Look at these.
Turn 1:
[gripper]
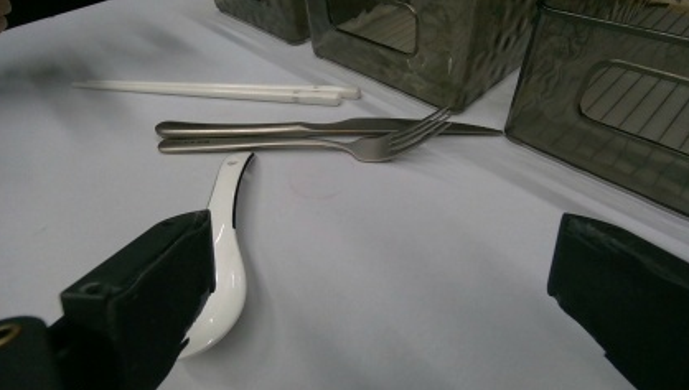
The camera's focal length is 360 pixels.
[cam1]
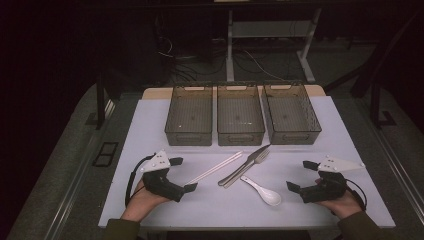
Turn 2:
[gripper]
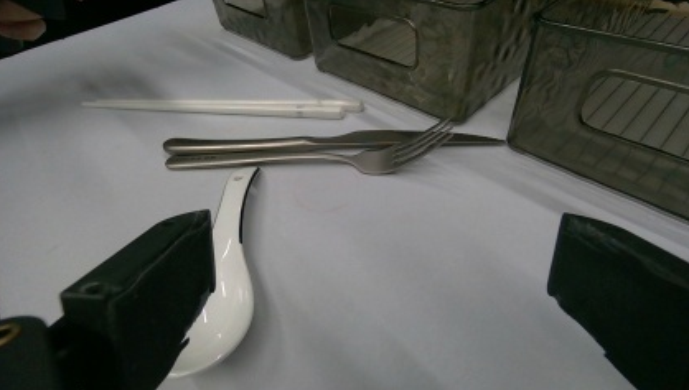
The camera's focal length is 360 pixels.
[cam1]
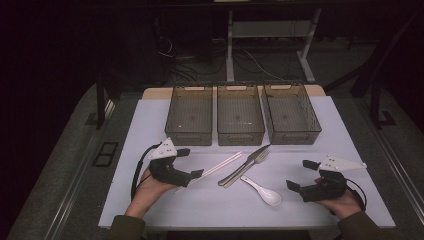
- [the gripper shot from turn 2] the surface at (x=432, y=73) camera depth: 0.226 m.
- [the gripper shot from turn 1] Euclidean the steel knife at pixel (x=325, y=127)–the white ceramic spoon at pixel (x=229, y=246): 0.103 m.
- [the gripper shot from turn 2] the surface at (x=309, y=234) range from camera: 0.192 m.
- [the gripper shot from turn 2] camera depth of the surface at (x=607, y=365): 0.131 m.
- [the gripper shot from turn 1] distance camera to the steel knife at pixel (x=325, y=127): 0.235 m.
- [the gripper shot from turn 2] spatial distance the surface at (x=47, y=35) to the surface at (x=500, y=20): 0.556 m.
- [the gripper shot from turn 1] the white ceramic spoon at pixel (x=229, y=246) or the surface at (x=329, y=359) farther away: The white ceramic spoon at pixel (x=229, y=246).
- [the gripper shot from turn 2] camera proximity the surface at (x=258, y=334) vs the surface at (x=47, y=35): The surface at (x=258, y=334).
